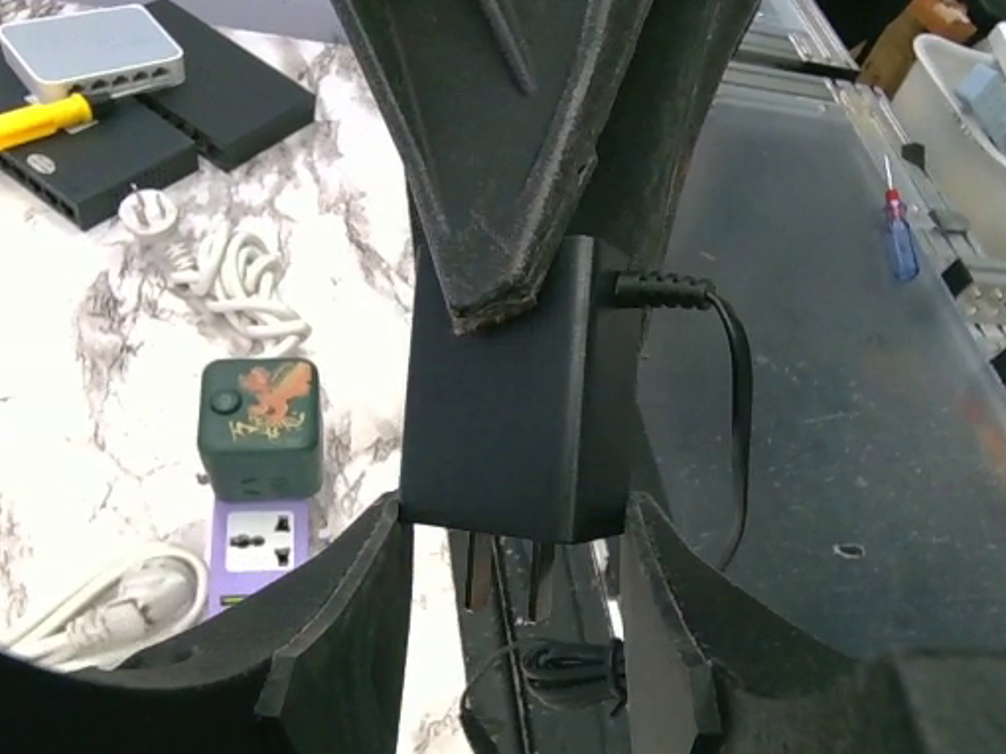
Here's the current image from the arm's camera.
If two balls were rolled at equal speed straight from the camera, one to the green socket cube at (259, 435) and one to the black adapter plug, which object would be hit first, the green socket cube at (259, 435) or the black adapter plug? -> the black adapter plug
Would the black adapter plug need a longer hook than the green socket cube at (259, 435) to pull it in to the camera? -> no
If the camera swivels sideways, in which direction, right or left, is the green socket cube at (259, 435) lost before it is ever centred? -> right
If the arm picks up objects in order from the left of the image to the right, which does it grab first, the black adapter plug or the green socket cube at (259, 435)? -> the green socket cube
